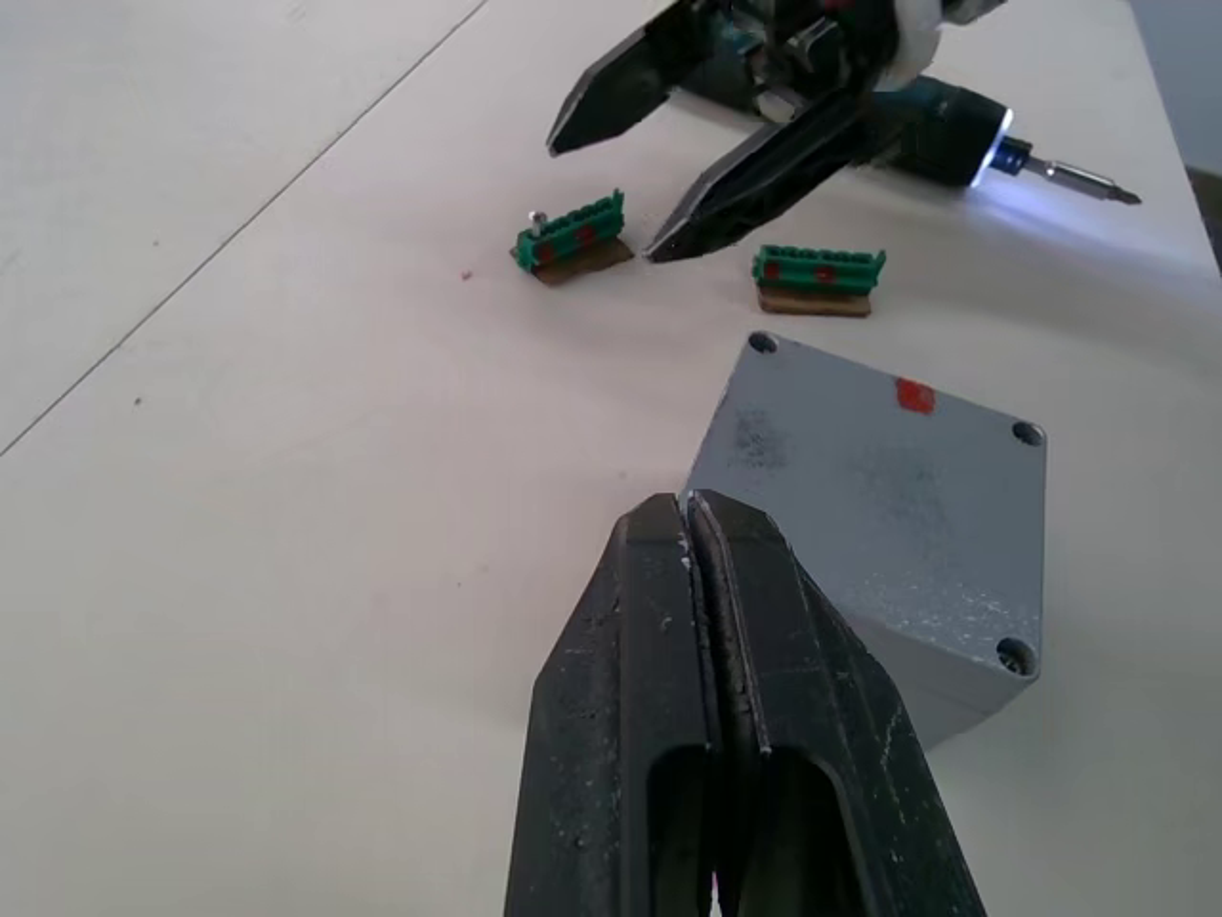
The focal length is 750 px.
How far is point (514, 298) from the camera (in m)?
0.253
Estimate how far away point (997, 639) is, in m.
0.136
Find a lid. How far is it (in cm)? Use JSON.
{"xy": [869, 461], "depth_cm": 15.9}
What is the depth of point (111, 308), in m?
0.231
